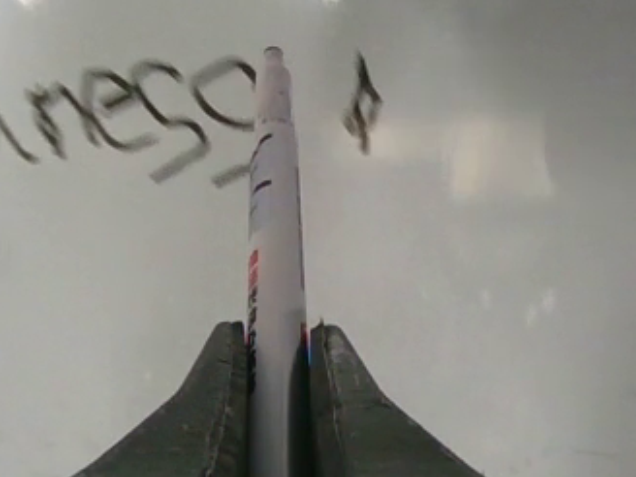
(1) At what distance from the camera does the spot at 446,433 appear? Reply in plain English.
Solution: The depth at the spot at 446,433 is 32.8 cm.
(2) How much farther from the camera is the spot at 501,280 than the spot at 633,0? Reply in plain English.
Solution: The depth of the spot at 501,280 exceeds that of the spot at 633,0 by 5.5 cm.
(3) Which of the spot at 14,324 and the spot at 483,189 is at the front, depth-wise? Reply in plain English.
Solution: Of the spot at 14,324 and the spot at 483,189, the lower depth value goes to the spot at 483,189.
